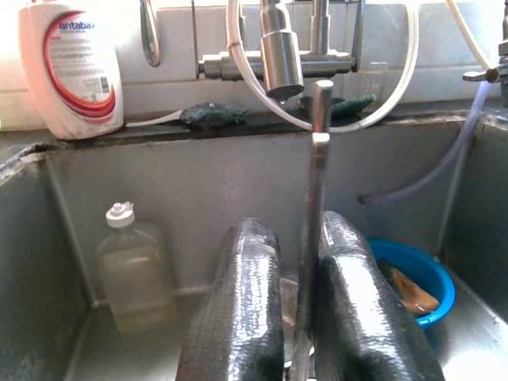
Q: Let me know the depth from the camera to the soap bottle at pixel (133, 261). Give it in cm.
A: Somewhere near 39.9 centimetres.
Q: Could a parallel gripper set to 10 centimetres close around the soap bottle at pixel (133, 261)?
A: Yes
